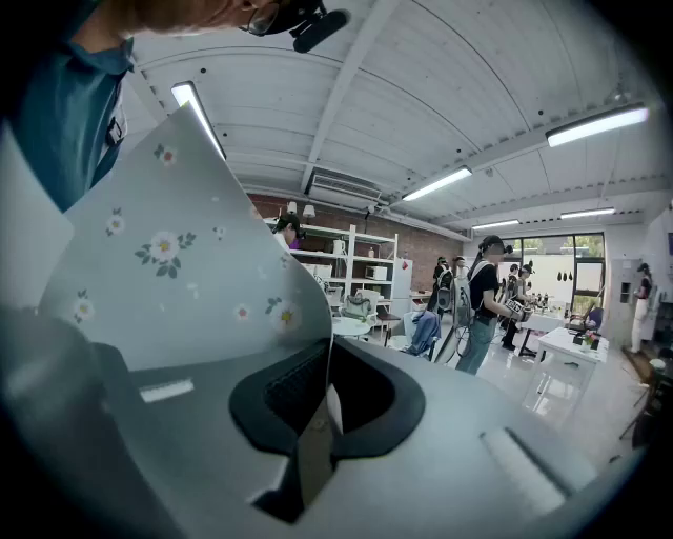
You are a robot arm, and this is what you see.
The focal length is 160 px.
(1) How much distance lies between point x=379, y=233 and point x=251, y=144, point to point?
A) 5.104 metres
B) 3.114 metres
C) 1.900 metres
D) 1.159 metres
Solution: B) 3.114 metres
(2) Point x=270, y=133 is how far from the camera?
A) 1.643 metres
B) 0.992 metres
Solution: A) 1.643 metres
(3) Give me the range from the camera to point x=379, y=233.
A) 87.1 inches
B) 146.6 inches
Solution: B) 146.6 inches
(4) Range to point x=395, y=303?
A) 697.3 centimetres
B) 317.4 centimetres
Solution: B) 317.4 centimetres
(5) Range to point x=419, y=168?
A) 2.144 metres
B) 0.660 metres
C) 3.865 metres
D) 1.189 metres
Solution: A) 2.144 metres
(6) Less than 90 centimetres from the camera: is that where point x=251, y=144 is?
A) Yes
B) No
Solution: B) No
